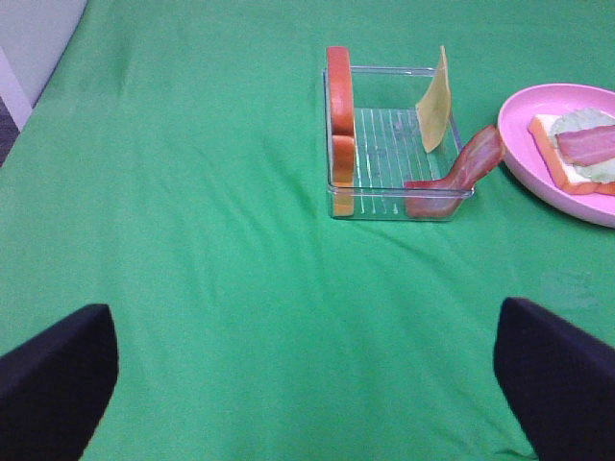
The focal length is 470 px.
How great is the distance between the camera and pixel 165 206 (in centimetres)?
45.9

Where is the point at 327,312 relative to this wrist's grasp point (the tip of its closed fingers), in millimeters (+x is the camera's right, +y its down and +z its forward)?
(18, 54, 271)

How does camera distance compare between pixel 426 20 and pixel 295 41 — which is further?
pixel 426 20

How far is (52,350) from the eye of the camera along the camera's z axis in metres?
0.092

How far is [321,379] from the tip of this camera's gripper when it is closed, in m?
0.254

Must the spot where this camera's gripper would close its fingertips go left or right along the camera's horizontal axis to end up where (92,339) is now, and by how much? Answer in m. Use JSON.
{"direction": "left", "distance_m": 0.047}

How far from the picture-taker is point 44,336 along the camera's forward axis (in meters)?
0.097

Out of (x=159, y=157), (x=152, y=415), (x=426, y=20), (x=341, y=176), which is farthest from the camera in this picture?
(x=426, y=20)

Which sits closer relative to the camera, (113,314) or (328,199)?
(113,314)

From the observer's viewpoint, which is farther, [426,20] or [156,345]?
[426,20]

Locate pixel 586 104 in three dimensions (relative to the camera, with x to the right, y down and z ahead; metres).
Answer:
(0.335, -0.126, 0.570)

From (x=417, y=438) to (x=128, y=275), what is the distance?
26.2 centimetres

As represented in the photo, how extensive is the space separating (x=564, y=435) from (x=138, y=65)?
0.618 m

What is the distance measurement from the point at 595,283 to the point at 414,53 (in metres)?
0.377

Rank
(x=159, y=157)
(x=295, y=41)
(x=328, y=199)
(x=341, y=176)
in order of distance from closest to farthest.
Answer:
1. (x=341, y=176)
2. (x=328, y=199)
3. (x=159, y=157)
4. (x=295, y=41)

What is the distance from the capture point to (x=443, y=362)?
0.369 metres

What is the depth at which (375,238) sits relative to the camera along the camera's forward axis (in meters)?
0.444

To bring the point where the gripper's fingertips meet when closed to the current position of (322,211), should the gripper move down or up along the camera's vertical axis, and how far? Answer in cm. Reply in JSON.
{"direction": "up", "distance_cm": 3.0}

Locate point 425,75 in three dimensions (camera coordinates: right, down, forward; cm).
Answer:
(14.0, -15.7, 55.8)

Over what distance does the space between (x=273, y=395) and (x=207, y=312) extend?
86 mm

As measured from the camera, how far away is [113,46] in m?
0.633

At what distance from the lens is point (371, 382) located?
35.7cm

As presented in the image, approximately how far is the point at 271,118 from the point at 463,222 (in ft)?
0.798

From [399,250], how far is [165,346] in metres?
0.217

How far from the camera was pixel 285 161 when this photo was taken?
1.657 feet

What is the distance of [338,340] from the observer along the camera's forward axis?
37.7 cm

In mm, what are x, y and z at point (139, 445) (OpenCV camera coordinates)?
(-112, 159, 323)
